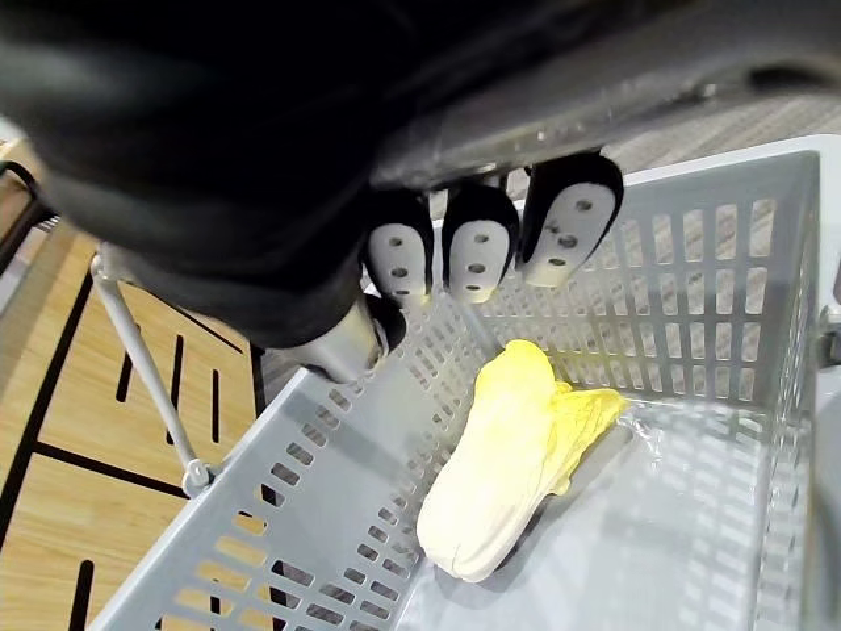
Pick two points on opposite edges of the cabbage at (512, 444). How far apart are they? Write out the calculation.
True size ≈ 16.5 cm
Endpoints: (429, 558), (560, 380)
Apparent size = sqrt((560 - 429)^2 + (558 - 380)^2) = 221 px
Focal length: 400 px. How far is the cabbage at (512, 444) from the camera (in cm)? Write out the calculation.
Distance = focal length * true size / apparent size = 400 * 16.5 / 221 = 29.9 cm
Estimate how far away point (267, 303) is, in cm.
6.9
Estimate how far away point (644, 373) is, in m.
0.280
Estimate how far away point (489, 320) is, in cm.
32.2
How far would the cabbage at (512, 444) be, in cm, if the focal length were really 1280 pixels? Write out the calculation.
Distance = focal length * true size / apparent size = 1280 * 16.5 / 221 = 95.6 cm
